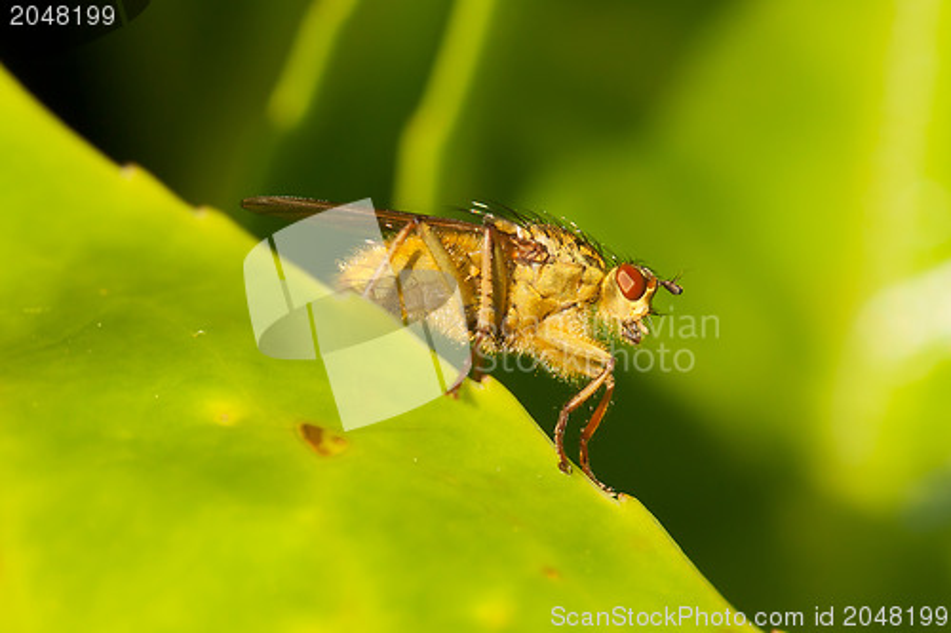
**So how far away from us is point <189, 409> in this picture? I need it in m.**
0.025 m

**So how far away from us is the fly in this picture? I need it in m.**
0.039 m

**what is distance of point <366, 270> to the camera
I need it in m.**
0.038 m

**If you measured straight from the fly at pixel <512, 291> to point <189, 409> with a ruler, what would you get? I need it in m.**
0.015 m

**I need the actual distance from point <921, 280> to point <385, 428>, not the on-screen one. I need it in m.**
0.014 m

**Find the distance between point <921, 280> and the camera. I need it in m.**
0.034 m

